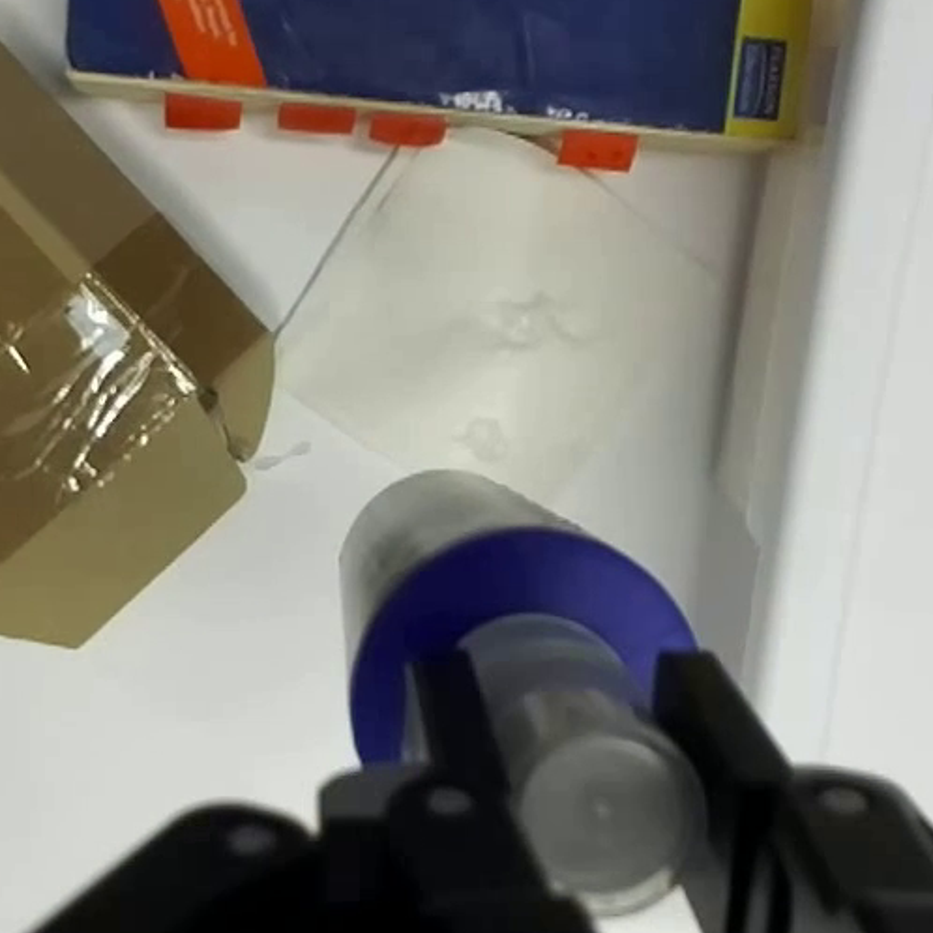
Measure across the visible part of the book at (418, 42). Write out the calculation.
Physical size ≈ 24.1 cm
Endpoints: (64, 42), (808, 42)
Size in pixels = 808 − 64 = 744 px
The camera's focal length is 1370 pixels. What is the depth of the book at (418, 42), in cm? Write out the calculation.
Depth = focal length × physical size ÷ size in pixels = 1370 × 24.1 ÷ 744 = 44.4 cm
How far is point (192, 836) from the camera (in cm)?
12.0
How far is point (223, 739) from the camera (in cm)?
54.1
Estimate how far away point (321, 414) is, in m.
0.51
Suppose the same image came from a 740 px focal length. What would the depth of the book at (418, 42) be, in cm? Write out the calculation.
Depth = focal length × physical size ÷ size in pixels = 740 × 24.1 ÷ 744 = 24.0 cm
